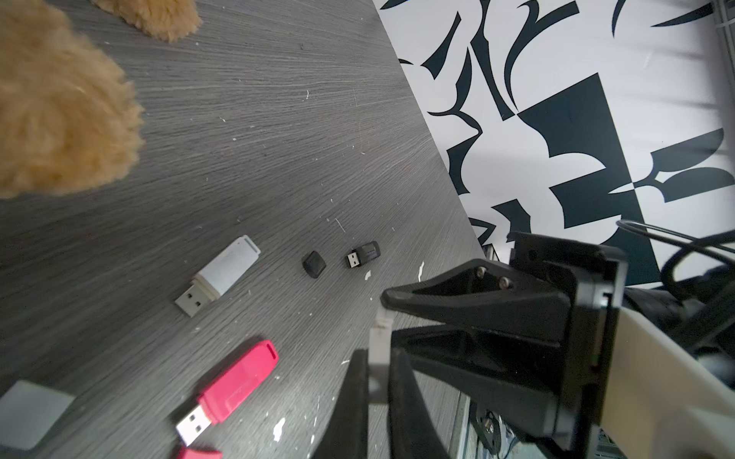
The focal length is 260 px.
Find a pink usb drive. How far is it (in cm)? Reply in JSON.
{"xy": [220, 399], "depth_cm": 13.6}
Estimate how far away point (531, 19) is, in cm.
47.8
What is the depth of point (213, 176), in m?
0.18
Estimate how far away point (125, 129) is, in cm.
9.6
